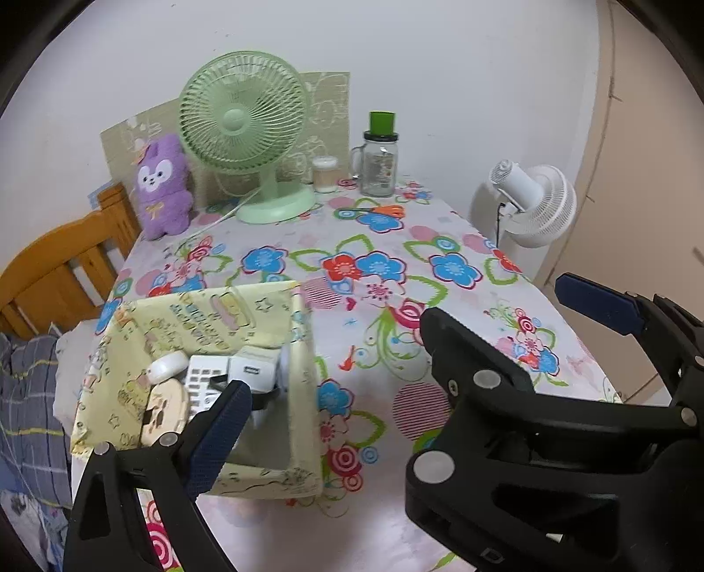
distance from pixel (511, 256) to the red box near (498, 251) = not in this picture
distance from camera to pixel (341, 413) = 9.3 inches
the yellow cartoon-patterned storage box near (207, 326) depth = 8.9 inches
